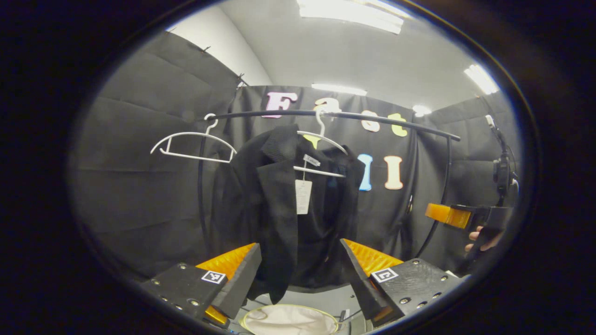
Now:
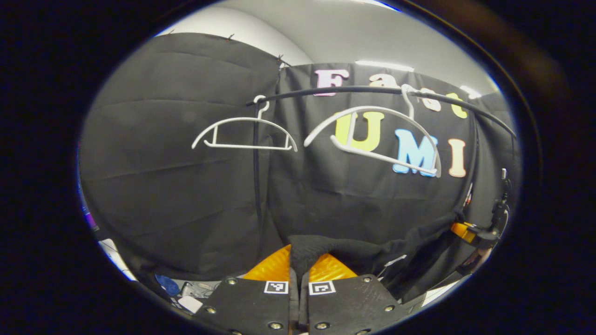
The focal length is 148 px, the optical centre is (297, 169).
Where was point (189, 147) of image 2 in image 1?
[148, 152]
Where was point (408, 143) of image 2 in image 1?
hidden
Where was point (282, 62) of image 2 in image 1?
[241, 81]
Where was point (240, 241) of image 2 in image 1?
[189, 252]
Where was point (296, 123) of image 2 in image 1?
[242, 142]
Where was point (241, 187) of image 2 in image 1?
[188, 199]
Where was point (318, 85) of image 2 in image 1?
[267, 107]
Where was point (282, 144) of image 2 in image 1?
[227, 160]
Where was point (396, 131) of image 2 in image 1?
hidden
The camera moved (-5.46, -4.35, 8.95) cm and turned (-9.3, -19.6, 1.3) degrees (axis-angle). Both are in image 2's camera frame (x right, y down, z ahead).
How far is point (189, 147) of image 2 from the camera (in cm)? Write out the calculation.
Same point in image 1: (148, 152)
Lens distortion: too large to triangulate
Estimated depth: about 64.0 cm
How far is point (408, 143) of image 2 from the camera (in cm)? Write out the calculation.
Same point in image 1: hidden, so can't triangulate
Estimated depth: about 73.0 cm
